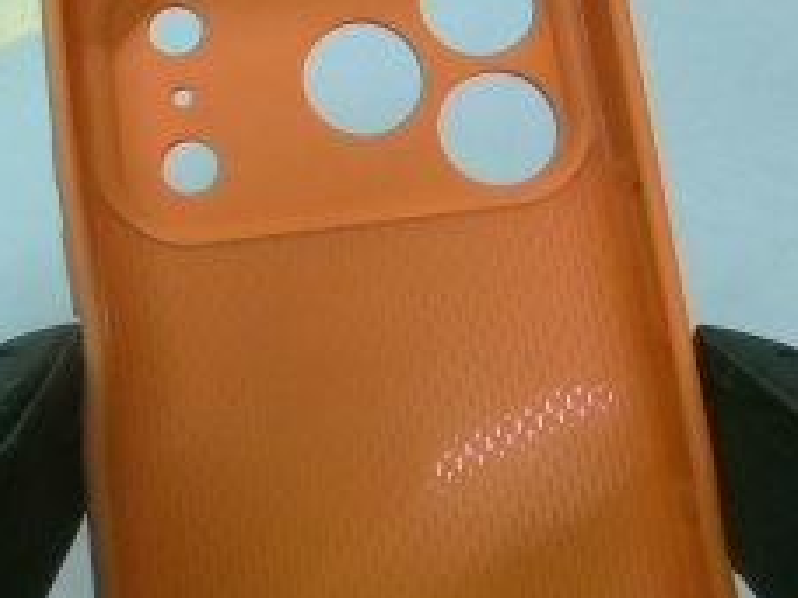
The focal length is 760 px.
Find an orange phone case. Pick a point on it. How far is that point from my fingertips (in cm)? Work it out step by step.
Where the fingertips would meet: at (377, 372), depth: about 11.4 cm
Orange phone case: at (407, 536), depth: about 8.9 cm
Ahead = object depth - fingertip depth = 8.9 - 11.4 = -2.5 cm
Right of the fingertips: about 0.2 cm
Down from the fingertips: about 1.8 cm
Distance = sqrt(ahead^2 + right^2 + down^2) = sqrt((-2.5)^2 + 0.2^2 + 1.8^2) = 3.1 cm
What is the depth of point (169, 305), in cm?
9.3
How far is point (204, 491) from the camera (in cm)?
8.9
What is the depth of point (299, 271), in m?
0.094
